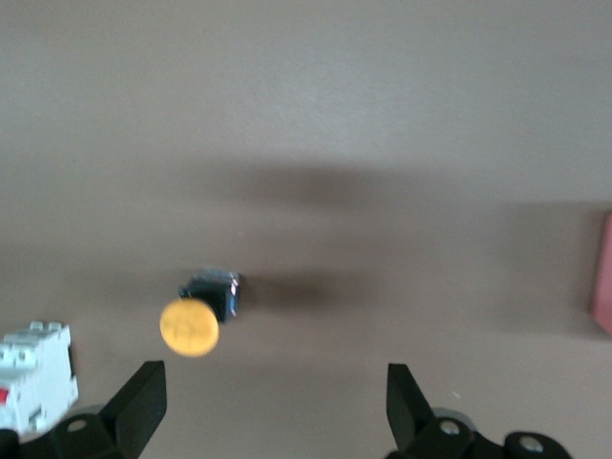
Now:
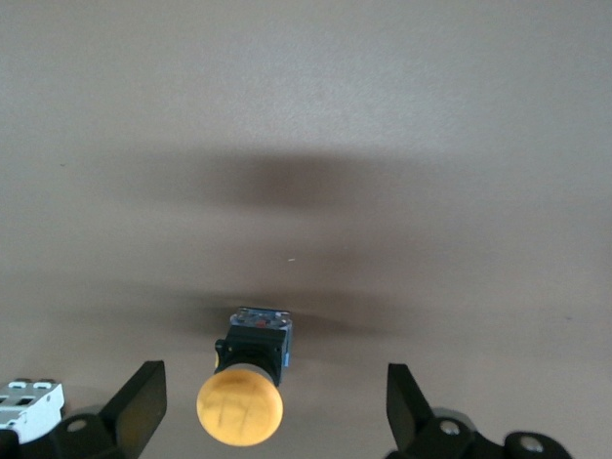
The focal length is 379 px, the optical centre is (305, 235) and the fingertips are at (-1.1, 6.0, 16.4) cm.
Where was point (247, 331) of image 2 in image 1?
[203, 283]
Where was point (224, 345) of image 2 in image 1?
[185, 291]
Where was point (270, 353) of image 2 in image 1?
[218, 298]
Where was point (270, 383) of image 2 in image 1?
[212, 313]
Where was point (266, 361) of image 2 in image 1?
[215, 303]
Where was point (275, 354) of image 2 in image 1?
[221, 299]
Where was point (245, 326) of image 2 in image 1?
[203, 280]
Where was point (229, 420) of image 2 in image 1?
[181, 333]
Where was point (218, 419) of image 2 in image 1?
[173, 333]
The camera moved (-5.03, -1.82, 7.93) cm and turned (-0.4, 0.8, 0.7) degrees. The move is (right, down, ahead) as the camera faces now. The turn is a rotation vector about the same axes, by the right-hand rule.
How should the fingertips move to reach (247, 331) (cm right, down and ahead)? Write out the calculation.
In image 1: (203, 283)
Lens distortion: small
With the camera's turn undone = (203, 283) rotated by (0.4, -0.8, -0.7) degrees = (198, 282)
Disparity in x = 198 - 247 = -49 px
Pixels from centre = 198 - 305 = -107 px
Depth = (focal length × move right - pixels from centre × move ahead) / disparity = (379 × (-5.03) - (-107) × 7.93) / (-49) = (-1906.37 - (-848.51)) / (-49) = -1057.86 / (-49) = 21.6 cm
Right of the camera = (x - centre x) × depth / focal length = (247 - 305) × 21.6 / 379 = -3.3 cm
Down from the camera = (y - centre y) × depth / focal length = (331 - 235) × 21.6 / 379 = 5.5 cm
From the fingertips = (right, down, depth) - fingertips = (-3.3, 5.5, 21.6) - (-1.1, 6.0, 16.4) = (-2.2, -0.5, 5.2) cm
Is that point where the fingertips would close? no
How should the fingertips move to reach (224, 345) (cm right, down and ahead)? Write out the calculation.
In image 1: (185, 291)
Lens distortion: small
With the camera's turn undone = (185, 291) rotated by (0.4, -0.8, -0.7) degrees = (180, 290)
Disparity in y = 290 - 345 = -55 px
Pixels from centre = 290 - 235 = 55 px
Depth = (focal length × move down - pixels from centre × move ahead) / disparity = (379 × (-1.82) - 55 × 7.93) / (-55) = (-689.78 - 436.15) / (-55) = -1125.93 / (-55) = 20.5 cm
Right of the camera = (x - centre x) × depth / focal length = (224 - 305) × 20.5 / 379 = -4.4 cm
Down from the camera = (y - centre y) × depth / focal length = (345 - 235) × 20.5 / 379 = 5.9 cm
From the fingertips = (right, down, depth) - fingertips = (-4.4, 5.9, 20.5) - (-1.1, 6.0, 16.4) = (-3.3, -0.1, 4.1) cm
Is that point where the fingertips would close? no
